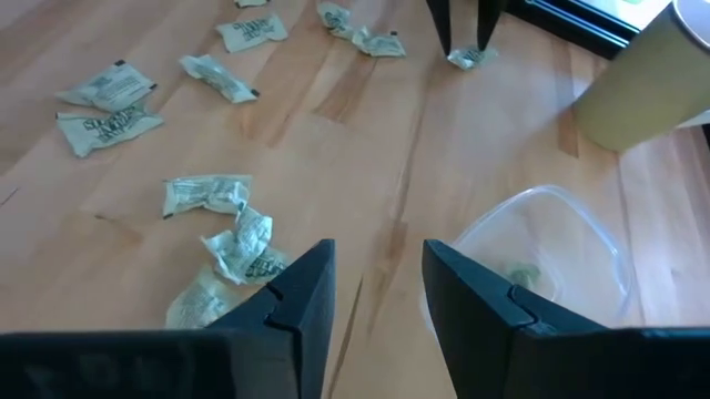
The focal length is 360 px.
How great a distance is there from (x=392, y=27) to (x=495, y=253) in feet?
0.825

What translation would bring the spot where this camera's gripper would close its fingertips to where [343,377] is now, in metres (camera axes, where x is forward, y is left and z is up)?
(0.096, 0.016, -0.084)

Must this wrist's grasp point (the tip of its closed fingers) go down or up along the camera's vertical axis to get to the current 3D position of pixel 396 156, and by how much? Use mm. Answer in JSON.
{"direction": "up", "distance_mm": 51}

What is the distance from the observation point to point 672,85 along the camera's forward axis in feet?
0.991

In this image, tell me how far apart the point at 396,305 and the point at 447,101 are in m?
0.203

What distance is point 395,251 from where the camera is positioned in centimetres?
25.2

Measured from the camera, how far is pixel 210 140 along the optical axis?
0.255 metres

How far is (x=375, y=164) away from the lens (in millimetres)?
284

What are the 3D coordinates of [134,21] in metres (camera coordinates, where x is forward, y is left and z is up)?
(0.288, 0.175, 0.142)

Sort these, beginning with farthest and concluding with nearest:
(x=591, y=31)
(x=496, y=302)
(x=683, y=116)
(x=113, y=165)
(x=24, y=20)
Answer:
(x=591, y=31)
(x=683, y=116)
(x=24, y=20)
(x=113, y=165)
(x=496, y=302)

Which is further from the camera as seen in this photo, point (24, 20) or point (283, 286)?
point (24, 20)

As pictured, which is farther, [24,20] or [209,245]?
[24,20]

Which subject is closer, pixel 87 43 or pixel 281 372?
pixel 281 372

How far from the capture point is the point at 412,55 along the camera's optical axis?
14.22 inches

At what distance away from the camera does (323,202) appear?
256mm

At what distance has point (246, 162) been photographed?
0.255m

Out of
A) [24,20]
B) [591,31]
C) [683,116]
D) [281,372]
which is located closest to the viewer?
[281,372]

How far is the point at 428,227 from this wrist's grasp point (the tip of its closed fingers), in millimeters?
166

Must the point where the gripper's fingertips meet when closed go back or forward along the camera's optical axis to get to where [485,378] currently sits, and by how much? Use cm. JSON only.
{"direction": "back", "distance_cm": 3.9}

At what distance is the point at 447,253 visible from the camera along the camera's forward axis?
0.095m

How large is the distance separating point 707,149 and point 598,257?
0.269 m

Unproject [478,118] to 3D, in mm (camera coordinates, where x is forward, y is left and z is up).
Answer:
(342, -119, 75)

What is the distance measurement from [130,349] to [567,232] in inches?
13.19

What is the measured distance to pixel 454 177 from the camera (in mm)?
298

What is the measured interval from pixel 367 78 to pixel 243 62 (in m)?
0.108

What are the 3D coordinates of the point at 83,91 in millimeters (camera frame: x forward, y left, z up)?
(243, 182, 72)

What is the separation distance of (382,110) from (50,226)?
0.244 m
